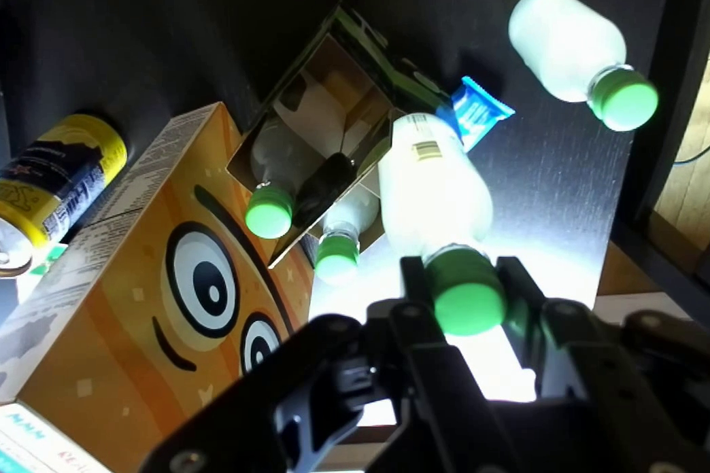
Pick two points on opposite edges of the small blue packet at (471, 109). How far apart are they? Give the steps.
Actual size ≈ 4.3 cm
Edge pixels: (456, 91), (489, 130)
Size in the image = √((489 - 456)² + (130 - 91)²) = 51 px
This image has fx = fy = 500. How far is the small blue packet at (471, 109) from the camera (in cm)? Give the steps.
Depth = focal length · actual size / size in the image = 500 · 4.3 / 51 = 42.2 cm
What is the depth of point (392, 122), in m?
0.274
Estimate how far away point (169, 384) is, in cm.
24.9
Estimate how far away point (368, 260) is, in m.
0.503
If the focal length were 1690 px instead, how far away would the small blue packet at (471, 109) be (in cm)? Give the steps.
Depth = focal length · actual size / size in the image = 1690 · 4.3 / 51 = 142.5 cm
